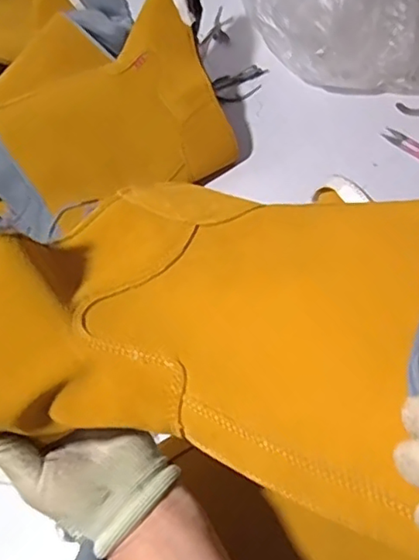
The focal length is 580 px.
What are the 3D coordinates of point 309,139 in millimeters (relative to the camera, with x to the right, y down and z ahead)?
(146, -207, 825)

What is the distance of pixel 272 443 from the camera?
0.275 m

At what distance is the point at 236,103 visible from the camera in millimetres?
873

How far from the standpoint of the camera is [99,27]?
0.825 m

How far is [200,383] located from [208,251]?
9.0 centimetres

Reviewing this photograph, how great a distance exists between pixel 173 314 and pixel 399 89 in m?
0.649

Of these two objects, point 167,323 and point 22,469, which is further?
point 22,469

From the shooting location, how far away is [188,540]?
351 millimetres

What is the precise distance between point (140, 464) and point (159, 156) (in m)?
0.481

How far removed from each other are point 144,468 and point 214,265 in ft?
0.434

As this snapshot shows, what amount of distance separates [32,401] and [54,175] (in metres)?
0.470

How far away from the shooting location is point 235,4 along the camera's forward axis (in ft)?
3.182

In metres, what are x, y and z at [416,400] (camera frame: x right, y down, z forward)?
(0.088, 0.051, 0.242)

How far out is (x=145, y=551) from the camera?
348mm

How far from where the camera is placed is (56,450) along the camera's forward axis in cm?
37.3

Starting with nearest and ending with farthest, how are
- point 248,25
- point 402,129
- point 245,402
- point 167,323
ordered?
point 245,402 < point 167,323 < point 402,129 < point 248,25

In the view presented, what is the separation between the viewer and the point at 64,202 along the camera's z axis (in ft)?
2.415

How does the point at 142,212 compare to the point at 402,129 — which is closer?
the point at 142,212

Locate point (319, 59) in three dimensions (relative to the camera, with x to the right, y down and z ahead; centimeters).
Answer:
(15.4, -30.9, 77.9)

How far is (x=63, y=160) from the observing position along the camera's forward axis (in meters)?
0.731

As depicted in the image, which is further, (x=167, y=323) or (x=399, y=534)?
(x=167, y=323)

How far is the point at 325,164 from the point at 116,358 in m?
0.588

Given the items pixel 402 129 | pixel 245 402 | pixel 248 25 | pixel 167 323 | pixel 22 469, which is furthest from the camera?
pixel 248 25
